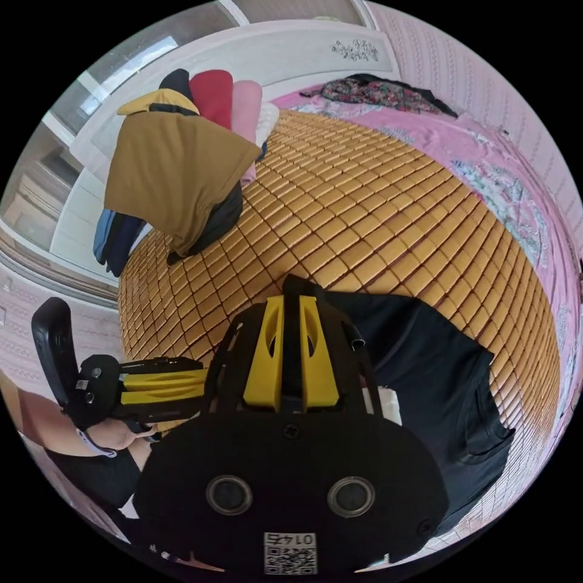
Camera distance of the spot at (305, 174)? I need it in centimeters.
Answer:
24.3 cm
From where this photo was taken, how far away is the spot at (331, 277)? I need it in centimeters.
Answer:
18.6 cm
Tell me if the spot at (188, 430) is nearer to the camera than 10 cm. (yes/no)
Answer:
Yes
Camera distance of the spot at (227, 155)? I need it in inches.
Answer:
7.0 in
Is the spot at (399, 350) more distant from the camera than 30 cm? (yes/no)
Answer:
No
